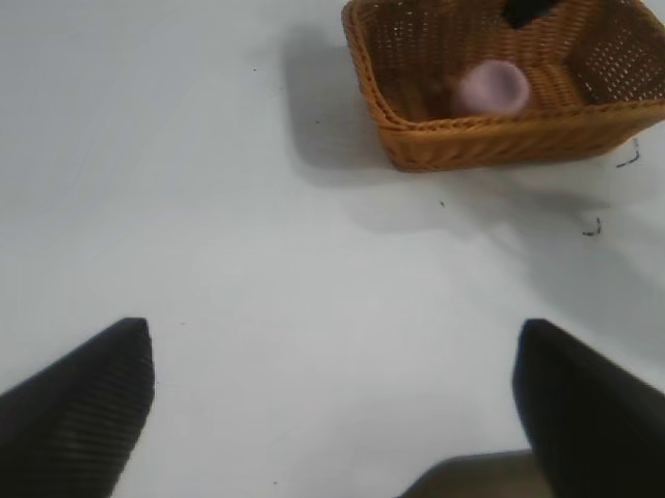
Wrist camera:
Estimate how far from the lens the basket at (488, 140) is. (in millimeters)
Answer: It's roughly 394 millimeters from the lens.
At what distance from the camera does the spot at pixel (472, 111) appear (millimeters)?
Answer: Around 437 millimeters.
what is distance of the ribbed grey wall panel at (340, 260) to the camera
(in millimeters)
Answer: No ribbed grey wall panel in view, so I can't say.
How far from the camera would you say the spot at pixel (529, 64) is (millimeters)?
Answer: I'd say 512 millimeters.
